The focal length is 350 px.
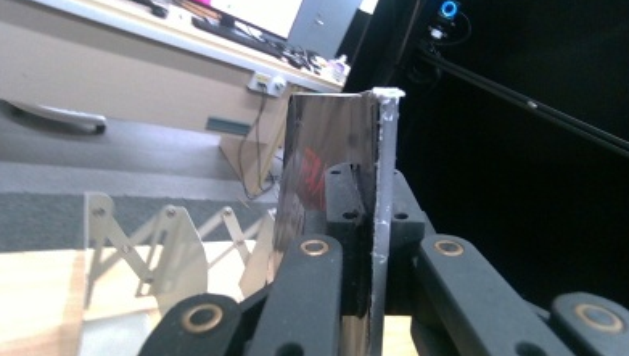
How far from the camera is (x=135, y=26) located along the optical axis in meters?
1.265

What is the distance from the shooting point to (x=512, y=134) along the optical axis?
4.066ft

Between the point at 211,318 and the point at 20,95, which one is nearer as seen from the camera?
the point at 211,318

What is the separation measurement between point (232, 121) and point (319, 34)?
406.7 centimetres

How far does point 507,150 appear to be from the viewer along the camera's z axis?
1.255 meters

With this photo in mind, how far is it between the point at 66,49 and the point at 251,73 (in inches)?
27.03

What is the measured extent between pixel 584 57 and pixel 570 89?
0.104 m

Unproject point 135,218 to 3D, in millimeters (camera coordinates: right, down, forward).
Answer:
(-748, 168, 1485)

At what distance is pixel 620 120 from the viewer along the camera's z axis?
38.22 inches

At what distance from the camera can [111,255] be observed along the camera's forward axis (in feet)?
1.263

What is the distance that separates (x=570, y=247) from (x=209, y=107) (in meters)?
1.489

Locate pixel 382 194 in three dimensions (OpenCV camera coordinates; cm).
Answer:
(1.5, 0.3, 7.6)

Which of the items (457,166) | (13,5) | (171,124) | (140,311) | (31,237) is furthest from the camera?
(171,124)

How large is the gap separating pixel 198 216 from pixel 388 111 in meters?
1.688

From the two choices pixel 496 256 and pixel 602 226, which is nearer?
pixel 602 226

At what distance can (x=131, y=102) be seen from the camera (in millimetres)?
1426

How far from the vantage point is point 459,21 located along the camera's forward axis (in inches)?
57.82

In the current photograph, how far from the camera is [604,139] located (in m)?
0.997

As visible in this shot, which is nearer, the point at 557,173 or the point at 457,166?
the point at 557,173

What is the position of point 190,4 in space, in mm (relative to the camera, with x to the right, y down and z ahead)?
(-595, -836, 1674)

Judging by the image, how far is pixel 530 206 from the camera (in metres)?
1.181

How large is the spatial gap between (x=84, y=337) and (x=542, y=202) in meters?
1.273

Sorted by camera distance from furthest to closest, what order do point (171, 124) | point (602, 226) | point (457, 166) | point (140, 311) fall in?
point (171, 124)
point (457, 166)
point (602, 226)
point (140, 311)
